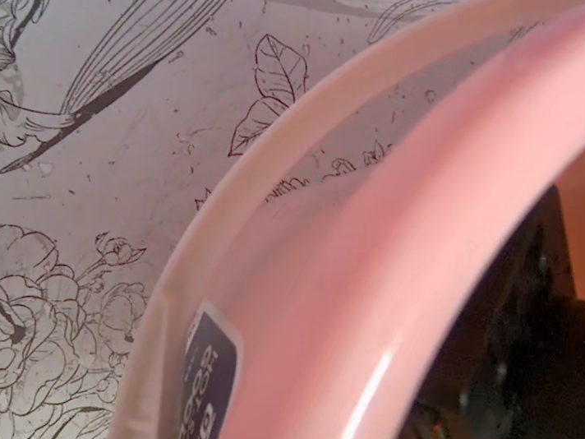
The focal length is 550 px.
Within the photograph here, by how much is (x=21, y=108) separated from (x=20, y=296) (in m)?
0.090

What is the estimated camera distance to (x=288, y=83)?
293mm

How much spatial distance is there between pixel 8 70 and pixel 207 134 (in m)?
0.109

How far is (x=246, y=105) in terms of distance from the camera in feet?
0.946

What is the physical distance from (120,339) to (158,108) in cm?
11.1

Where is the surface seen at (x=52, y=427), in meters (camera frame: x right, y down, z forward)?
(-0.115, 0.091, 0.261)

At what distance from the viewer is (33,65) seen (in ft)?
0.907

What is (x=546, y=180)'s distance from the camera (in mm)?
69

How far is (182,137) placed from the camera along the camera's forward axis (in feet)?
0.926

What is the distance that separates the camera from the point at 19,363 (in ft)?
0.858

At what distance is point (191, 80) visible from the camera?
0.939 feet

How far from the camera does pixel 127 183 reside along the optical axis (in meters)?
0.276

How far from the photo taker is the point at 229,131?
28.6 centimetres

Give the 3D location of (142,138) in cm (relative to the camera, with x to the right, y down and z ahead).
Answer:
(-7.9, -4.0, 28.0)

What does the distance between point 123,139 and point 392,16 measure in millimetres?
159

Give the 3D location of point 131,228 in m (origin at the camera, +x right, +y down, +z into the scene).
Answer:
(-0.082, 0.004, 0.274)
